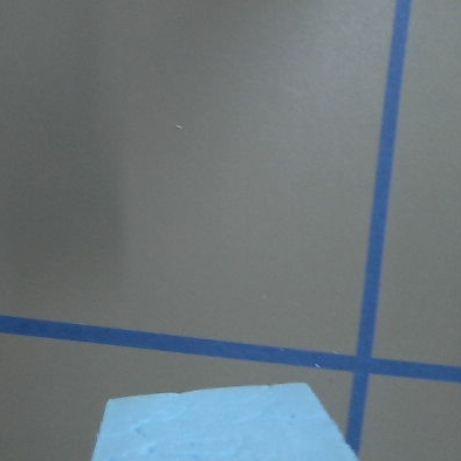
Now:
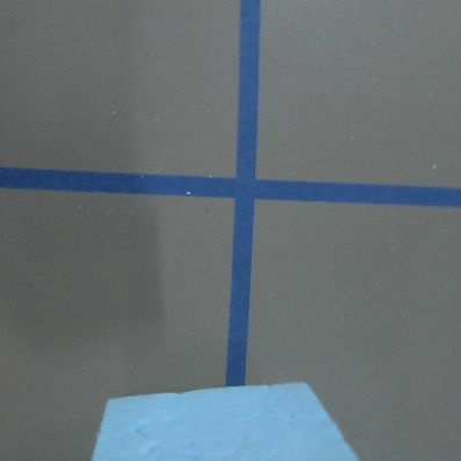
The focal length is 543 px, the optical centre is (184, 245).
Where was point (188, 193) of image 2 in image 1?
[317, 365]
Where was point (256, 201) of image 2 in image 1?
[370, 375]
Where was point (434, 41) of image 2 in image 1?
out of view
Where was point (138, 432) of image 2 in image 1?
moved
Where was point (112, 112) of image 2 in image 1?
[263, 297]
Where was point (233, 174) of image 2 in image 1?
[353, 353]
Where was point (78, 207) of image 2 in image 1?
[230, 371]
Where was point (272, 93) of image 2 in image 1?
[389, 289]
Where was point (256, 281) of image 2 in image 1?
[366, 441]
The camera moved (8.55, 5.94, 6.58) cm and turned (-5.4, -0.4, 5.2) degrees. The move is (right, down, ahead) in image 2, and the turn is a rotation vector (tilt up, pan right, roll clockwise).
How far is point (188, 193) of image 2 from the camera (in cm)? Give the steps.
In image 1: (317, 365)
Lens distortion: small
Corrected for the turn = (317, 365) rotated by (5.4, 0.4, -5.2) degrees = (327, 300)
Shift in x = 327 − 188 = 139 px
Pixels from centre = 327 − 184 = 143 px
Depth = (focal length × move right − pixels from centre × move ahead) / shift = (543 × 8.55 − 143 × 6.58) / 139 = (4642.65 − 940.94) / 139 = 3701.71 / 139 = 26.6 cm
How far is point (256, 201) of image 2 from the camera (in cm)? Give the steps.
In image 1: (370, 375)
Lens distortion: small
Corrected for the turn = (370, 375) rotated by (5.4, 0.4, -5.2) degrees = (380, 305)
Shift in x = 380 − 256 = 124 px
Pixels from centre = 380 − 184 = 196 px
Depth = (focal length × move right − pixels from centre × move ahead) / shift = (543 × 8.55 − 196 × 6.58) / 124 = (4642.65 − 1289.68) / 124 = 3352.97 / 124 = 27.0 cm
